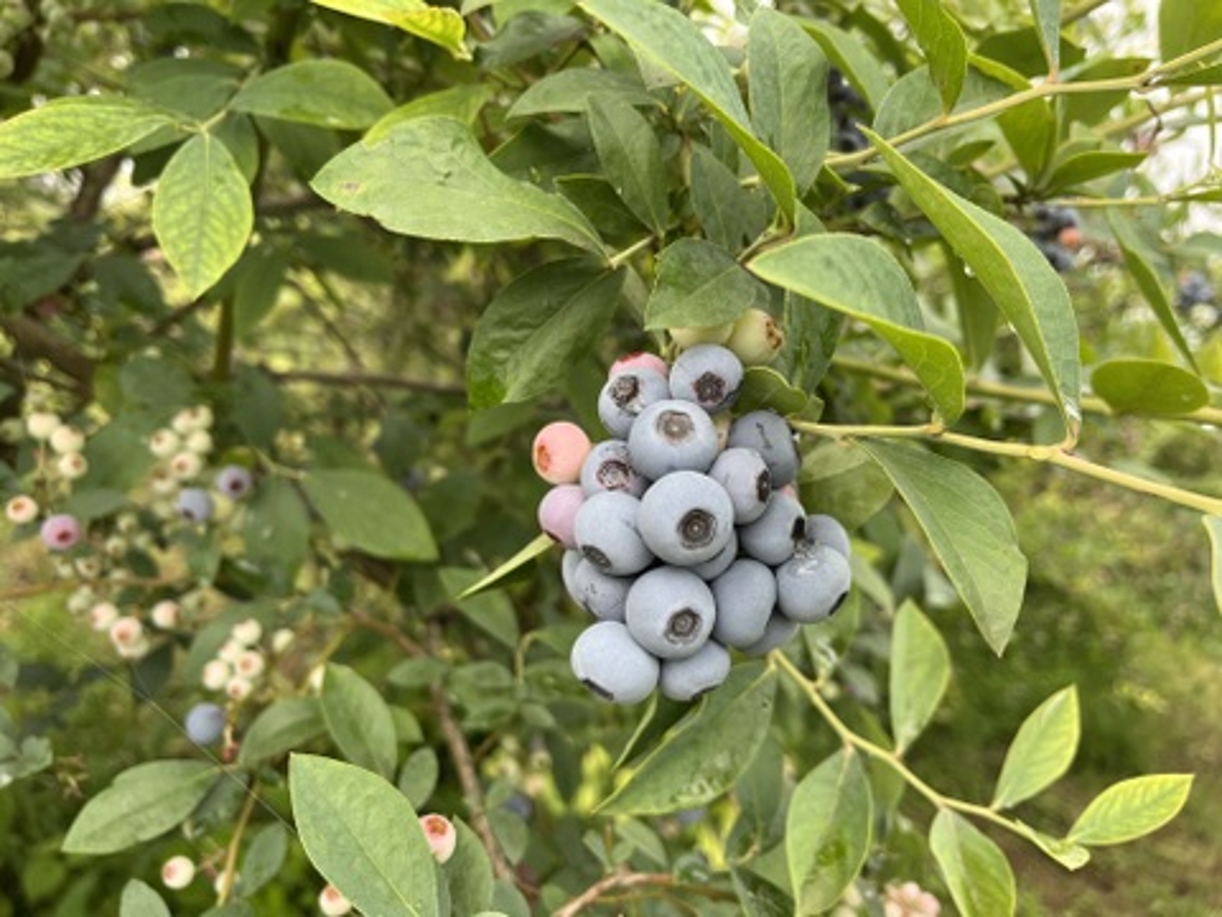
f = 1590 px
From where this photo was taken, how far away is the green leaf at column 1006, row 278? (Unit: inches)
9.5 inches
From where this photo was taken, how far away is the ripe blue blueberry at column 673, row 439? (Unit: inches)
10.5 inches
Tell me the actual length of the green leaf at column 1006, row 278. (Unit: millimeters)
54 millimeters
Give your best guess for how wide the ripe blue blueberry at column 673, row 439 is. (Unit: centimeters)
1.5 centimeters
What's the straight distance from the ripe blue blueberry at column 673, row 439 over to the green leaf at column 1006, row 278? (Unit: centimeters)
6.1 centimeters
